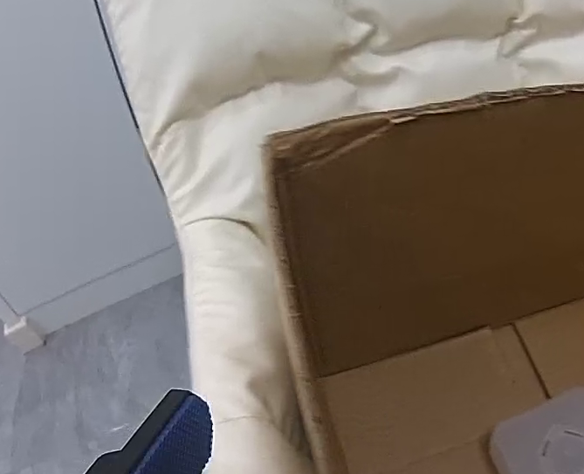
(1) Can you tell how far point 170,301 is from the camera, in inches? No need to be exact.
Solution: Approximately 40 inches.
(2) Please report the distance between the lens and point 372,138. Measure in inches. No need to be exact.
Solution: 9 inches from the camera.
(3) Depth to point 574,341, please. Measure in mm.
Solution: I'd estimate 357 millimeters.
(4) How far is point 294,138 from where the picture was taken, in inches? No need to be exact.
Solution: 9 inches, roughly.
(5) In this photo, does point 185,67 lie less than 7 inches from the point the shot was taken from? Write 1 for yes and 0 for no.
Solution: 0
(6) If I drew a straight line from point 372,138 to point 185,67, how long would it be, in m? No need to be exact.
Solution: Roughly 0.18 meters.
